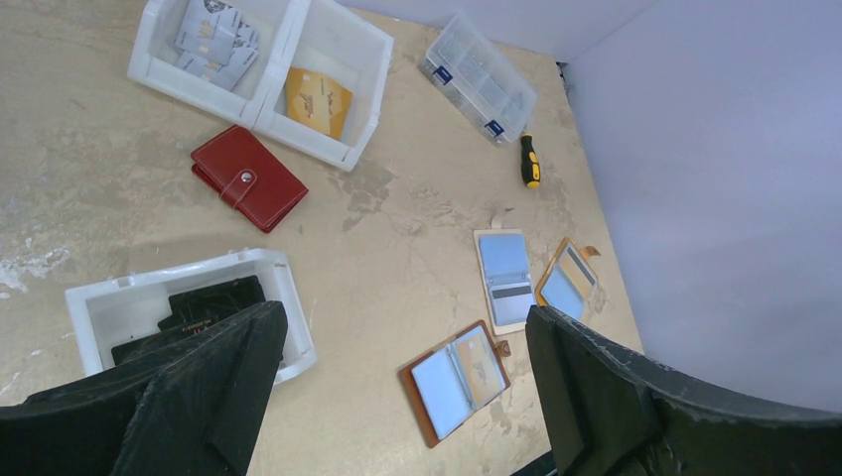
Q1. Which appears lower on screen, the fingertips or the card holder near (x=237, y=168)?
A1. the fingertips

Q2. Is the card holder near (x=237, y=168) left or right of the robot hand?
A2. left

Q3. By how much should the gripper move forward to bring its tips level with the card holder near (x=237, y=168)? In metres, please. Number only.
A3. 0.28

